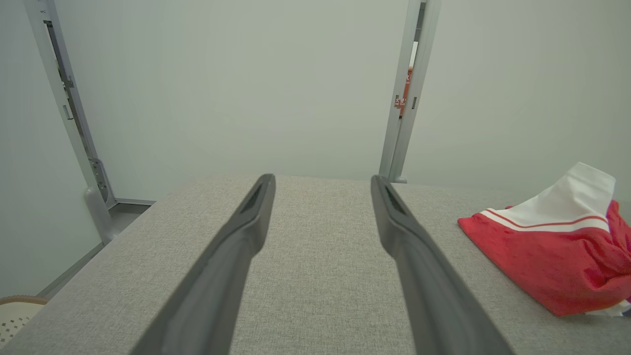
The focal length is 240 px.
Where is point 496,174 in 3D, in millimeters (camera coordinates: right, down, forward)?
(599, 16, 782)

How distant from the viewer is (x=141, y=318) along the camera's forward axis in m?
0.216

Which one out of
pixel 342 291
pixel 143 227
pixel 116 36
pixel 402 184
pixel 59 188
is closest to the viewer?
pixel 342 291

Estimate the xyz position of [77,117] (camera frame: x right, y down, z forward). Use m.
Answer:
(-0.765, -0.169, 0.738)

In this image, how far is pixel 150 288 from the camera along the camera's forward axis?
24.6cm

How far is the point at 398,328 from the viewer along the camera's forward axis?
0.218 meters

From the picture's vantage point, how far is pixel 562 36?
1.994 ft

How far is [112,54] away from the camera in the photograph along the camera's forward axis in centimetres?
66.4

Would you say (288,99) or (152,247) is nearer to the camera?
(152,247)

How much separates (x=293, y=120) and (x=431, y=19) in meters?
0.456

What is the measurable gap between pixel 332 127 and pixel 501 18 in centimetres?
52.3

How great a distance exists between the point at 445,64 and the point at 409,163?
11.97 inches

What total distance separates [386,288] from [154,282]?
0.249m

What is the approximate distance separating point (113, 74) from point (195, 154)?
324mm

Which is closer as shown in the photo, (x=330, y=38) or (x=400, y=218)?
(x=400, y=218)

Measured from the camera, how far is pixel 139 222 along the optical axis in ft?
1.178

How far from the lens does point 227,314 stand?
6.2cm

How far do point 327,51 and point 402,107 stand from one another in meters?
0.273

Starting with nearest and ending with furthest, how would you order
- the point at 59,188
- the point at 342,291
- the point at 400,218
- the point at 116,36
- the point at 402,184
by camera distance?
1. the point at 400,218
2. the point at 342,291
3. the point at 402,184
4. the point at 59,188
5. the point at 116,36

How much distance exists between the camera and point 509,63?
0.643m

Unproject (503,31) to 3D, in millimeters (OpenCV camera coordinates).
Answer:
(497, -366, 613)

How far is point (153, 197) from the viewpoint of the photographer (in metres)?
0.865

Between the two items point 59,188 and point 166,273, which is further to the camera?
point 59,188
